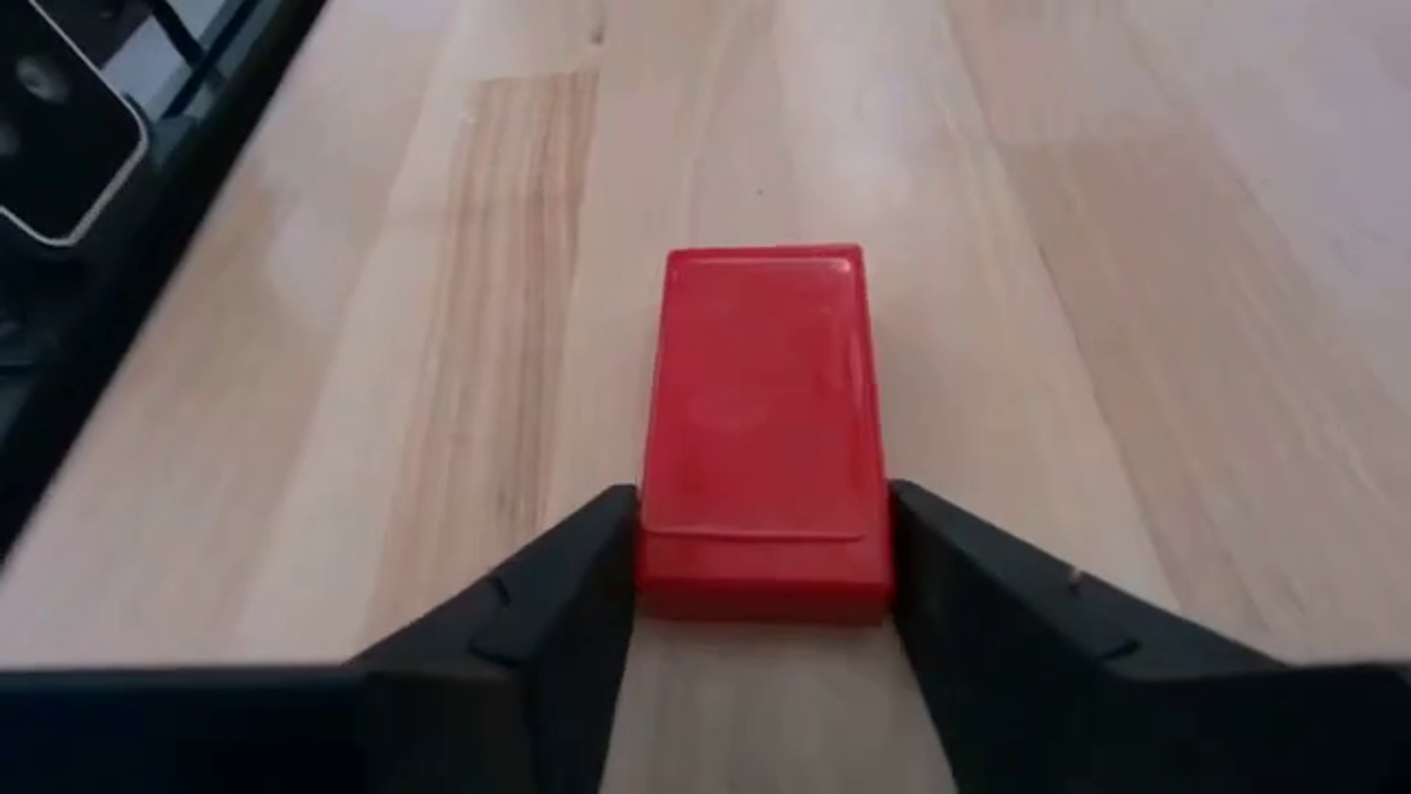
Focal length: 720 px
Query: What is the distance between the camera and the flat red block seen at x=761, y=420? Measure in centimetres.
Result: 10.1
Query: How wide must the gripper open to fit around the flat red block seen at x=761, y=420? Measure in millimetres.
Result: 32
